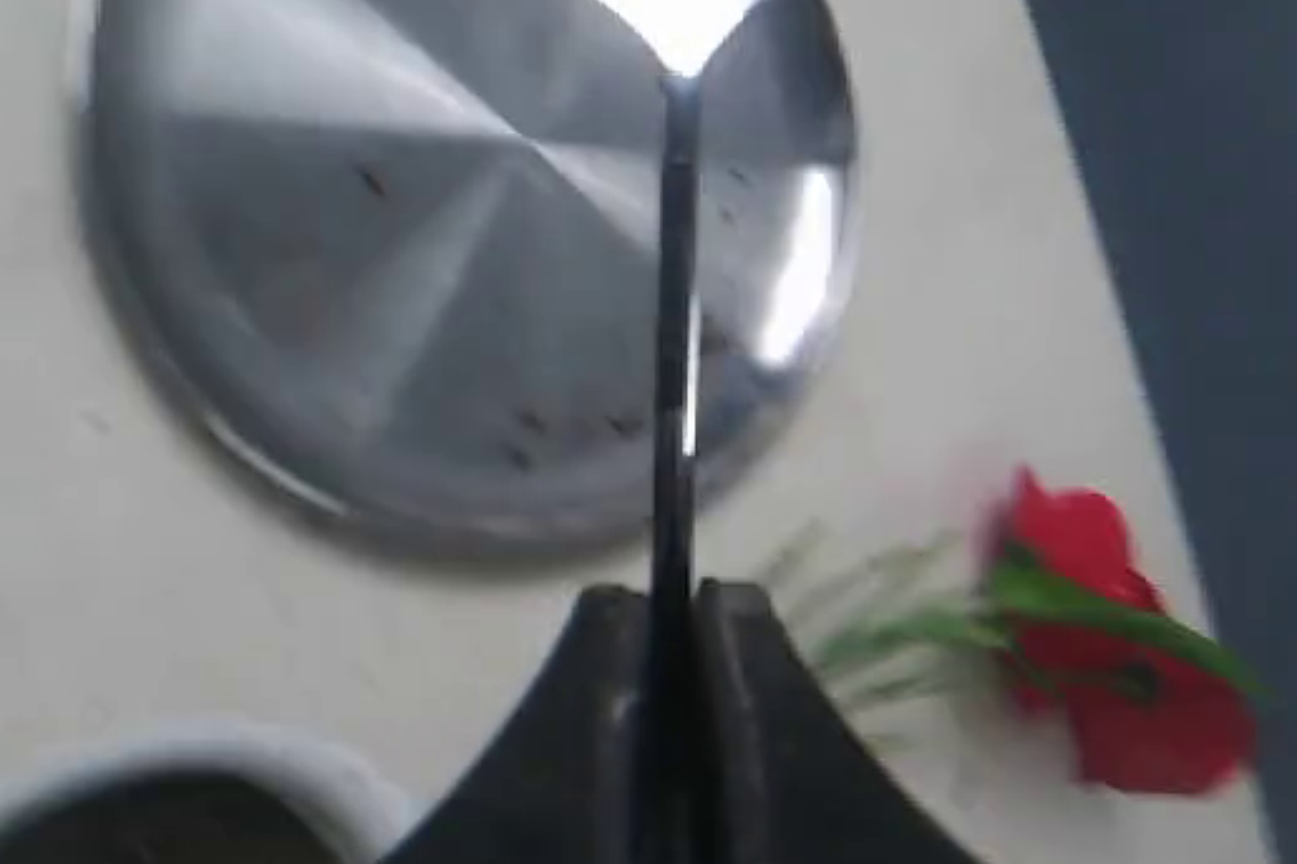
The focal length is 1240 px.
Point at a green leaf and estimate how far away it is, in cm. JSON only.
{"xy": [1021, 590], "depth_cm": 44.8}
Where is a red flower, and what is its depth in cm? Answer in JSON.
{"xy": [1162, 724], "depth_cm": 46.3}
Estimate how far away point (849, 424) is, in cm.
45.0
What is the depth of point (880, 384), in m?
0.460
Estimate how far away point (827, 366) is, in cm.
44.5
